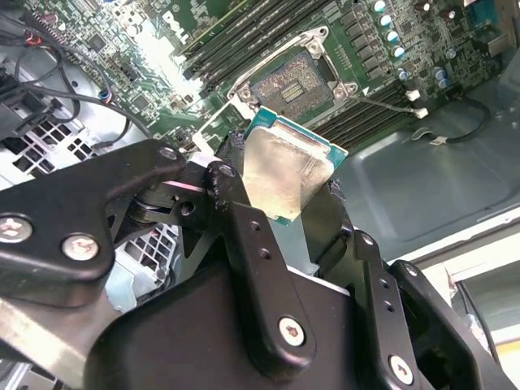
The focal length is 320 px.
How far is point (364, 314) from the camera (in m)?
0.081
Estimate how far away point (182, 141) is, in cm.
32.4
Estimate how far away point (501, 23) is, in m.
0.240
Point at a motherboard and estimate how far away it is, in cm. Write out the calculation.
Pixel: (192, 65)
Edge pixels: (107, 75), (495, 75)
Span in pixels = 495 − 107 = 388 px
True span ≈ 34.4 cm
Distance from the camera = focal length × true span ÷ span in pixels = 320 × 34.4 ÷ 388 = 28.4 cm
